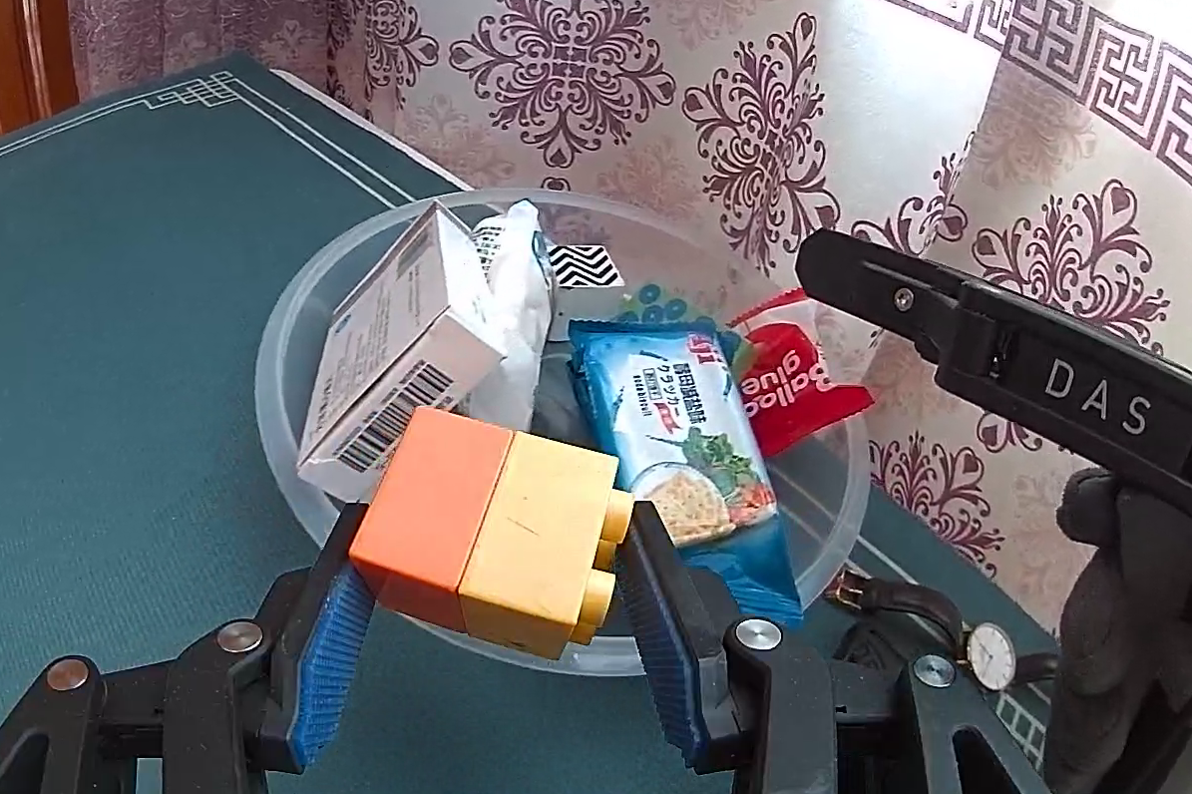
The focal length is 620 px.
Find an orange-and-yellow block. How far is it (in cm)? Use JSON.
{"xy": [491, 531], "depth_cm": 9.6}
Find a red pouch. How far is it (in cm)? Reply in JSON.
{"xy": [790, 396], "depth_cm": 21.1}
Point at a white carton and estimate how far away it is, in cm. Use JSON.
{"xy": [413, 337], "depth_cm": 14.4}
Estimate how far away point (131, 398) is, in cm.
21.2
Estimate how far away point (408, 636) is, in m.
0.167
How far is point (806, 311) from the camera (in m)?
0.230
